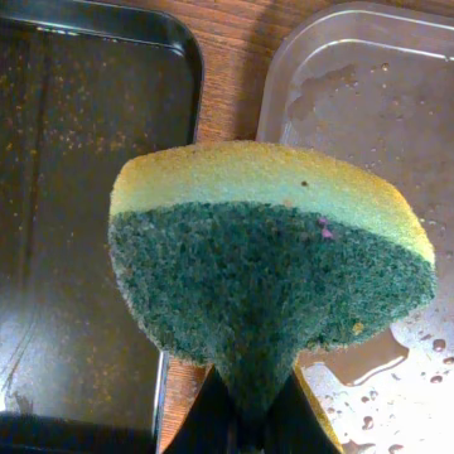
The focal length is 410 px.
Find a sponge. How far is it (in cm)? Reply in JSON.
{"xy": [267, 278], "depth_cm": 7.1}
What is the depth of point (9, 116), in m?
0.227
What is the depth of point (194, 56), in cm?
22.1
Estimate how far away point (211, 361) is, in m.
0.081
